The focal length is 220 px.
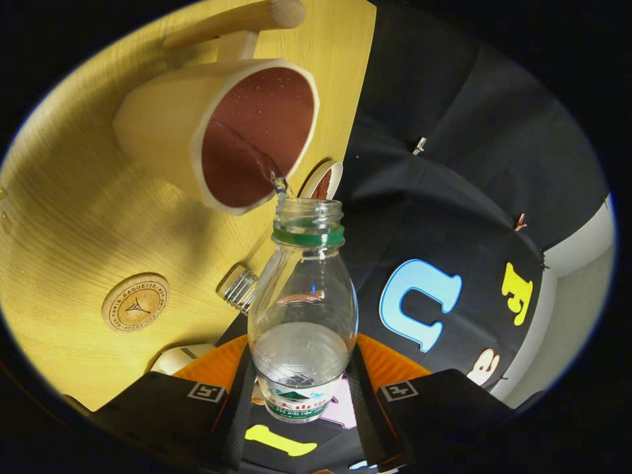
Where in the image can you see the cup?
[218, 131]

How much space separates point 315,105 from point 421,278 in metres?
0.72

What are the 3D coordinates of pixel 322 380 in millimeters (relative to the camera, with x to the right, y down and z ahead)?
(5, 90, 93)

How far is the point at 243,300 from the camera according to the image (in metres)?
0.33

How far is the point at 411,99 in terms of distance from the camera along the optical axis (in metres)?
0.67

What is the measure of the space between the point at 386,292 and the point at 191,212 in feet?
1.98

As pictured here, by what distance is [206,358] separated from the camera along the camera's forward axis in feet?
0.30

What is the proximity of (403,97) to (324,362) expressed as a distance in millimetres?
1042

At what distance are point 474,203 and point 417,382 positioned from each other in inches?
44.07

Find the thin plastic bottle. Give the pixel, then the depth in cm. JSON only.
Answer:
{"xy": [303, 309], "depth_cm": 9.4}

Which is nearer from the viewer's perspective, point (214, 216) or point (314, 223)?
point (314, 223)

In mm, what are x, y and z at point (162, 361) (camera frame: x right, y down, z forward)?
(-224, 208, 203)

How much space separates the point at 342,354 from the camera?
0.315 ft

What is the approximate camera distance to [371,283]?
0.65 m

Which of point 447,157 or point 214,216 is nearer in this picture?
point 214,216

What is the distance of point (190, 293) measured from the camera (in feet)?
0.93

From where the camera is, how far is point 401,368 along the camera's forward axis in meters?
0.08

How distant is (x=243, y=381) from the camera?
0.08 meters
